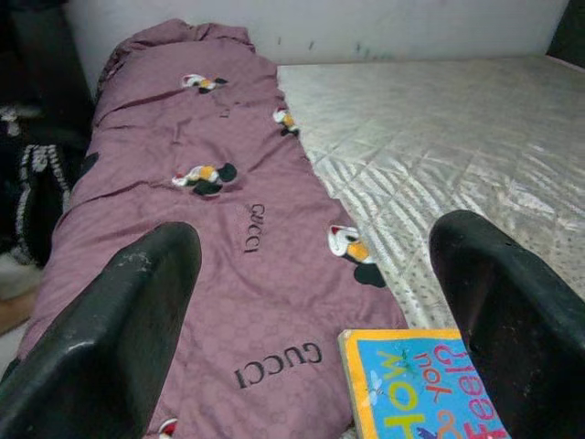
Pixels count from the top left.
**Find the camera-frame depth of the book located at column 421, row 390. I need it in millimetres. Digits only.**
390

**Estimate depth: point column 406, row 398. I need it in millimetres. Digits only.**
381

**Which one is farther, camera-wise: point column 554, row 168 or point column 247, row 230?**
point column 554, row 168

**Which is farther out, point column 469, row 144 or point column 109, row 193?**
point column 469, row 144

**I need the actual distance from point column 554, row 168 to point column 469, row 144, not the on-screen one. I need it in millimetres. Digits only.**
181

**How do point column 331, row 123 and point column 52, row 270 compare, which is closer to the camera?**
point column 52, row 270

